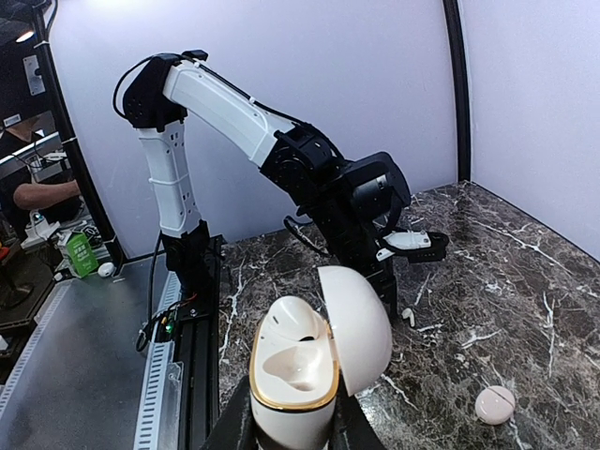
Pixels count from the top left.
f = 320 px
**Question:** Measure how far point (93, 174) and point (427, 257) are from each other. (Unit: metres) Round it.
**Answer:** 0.76

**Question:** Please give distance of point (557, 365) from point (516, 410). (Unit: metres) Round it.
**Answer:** 0.10

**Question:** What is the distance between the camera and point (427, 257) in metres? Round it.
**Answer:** 0.39

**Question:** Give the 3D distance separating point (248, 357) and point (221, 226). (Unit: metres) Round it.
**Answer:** 0.42

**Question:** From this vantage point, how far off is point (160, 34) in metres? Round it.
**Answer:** 0.58

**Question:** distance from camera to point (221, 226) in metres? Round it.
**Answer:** 0.81

